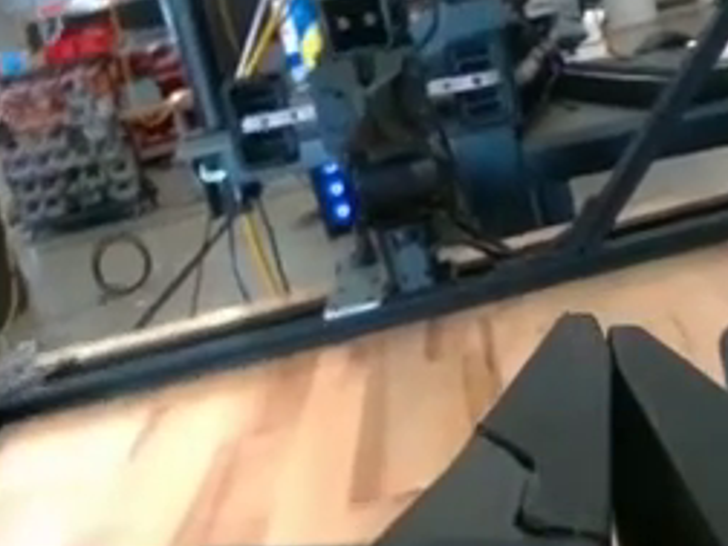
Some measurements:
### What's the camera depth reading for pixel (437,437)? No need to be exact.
52cm

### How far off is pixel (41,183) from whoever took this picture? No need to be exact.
510cm

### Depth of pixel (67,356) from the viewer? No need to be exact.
88cm

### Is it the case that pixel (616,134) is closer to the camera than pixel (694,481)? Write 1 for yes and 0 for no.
0

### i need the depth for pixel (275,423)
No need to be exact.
62cm

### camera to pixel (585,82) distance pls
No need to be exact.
111cm

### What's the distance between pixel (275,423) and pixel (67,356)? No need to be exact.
33cm

